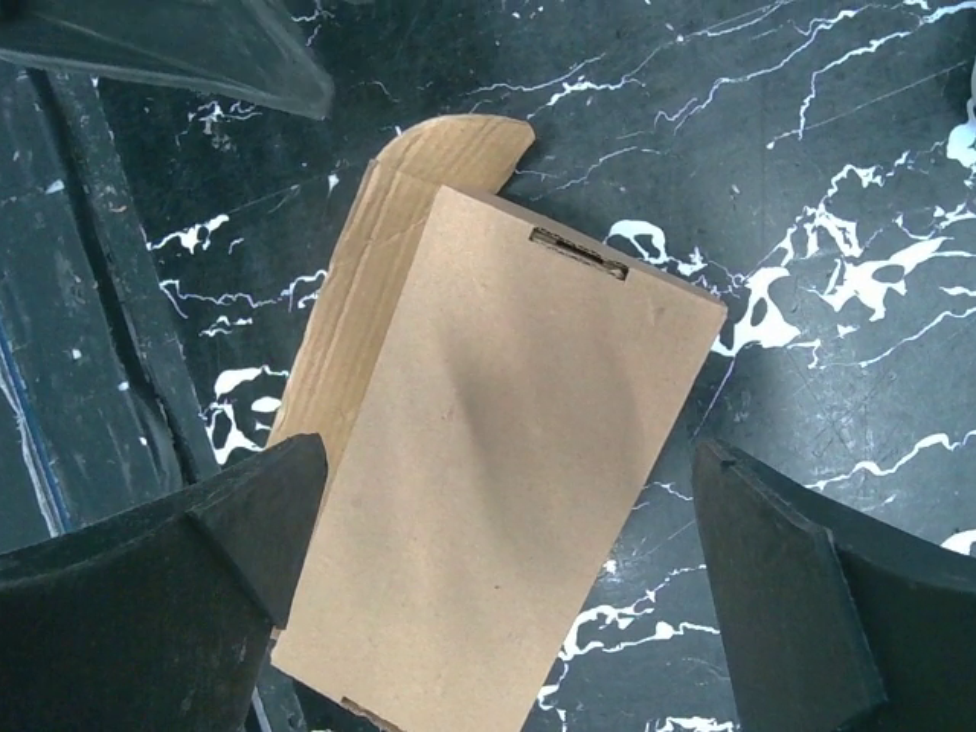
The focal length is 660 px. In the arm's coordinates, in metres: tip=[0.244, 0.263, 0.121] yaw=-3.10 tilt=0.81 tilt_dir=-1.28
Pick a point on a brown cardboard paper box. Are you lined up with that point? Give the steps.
Brown cardboard paper box: pixel (502, 351)
Going straight down, the gripper lands at: (552, 414)
Offset right in the picture: about -0.016 m
Offset up in the picture: about 0.019 m
Picture right, in the arm's axes = (cos(yaw), sin(yaw)) = (cos(-3.10), sin(-3.10)) = (-0.999, -0.042)
Picture up, in the arm's axes = (-sin(yaw), cos(yaw)) = (0.042, -0.999)
Move = offset right * picture right + offset up * picture up = -0.016 * (-0.999, -0.042) + 0.019 * (0.042, -0.999) = (0.017, -0.018) m
New position = tip + move = (0.244, 0.263) + (0.017, -0.018) = (0.261, 0.245) m
Length of the move = sqrt(0.017^2 + (-0.018)^2) = 0.025 m
Lined up (within 0.02 m)? 0.025 >= 0.02, so no
